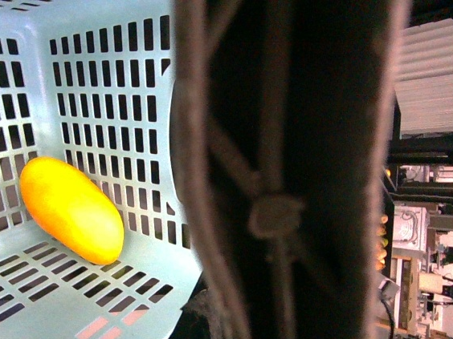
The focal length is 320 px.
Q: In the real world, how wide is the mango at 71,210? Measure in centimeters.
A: My estimate is 5.9cm.
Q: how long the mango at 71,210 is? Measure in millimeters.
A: Somewhere around 121mm.
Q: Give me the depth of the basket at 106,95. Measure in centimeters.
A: Depth: 28.0cm.
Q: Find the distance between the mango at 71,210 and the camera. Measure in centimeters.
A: 27.3cm or so.
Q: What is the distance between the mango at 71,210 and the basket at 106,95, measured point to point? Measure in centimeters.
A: 10.4cm or so.
